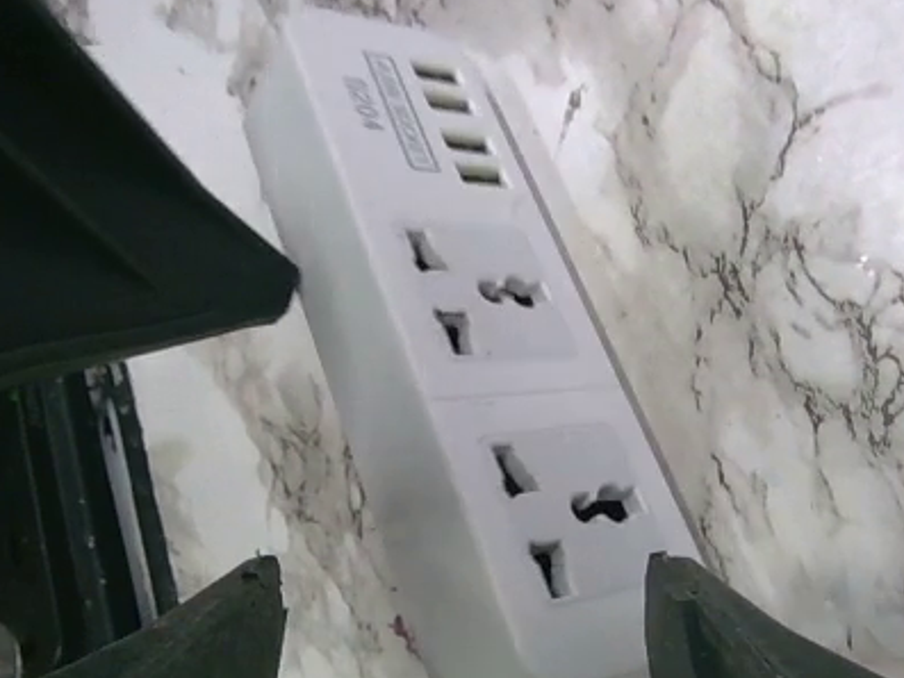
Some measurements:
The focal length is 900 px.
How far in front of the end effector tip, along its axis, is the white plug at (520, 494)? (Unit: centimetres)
1.8
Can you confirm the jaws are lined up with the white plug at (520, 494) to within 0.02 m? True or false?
True.
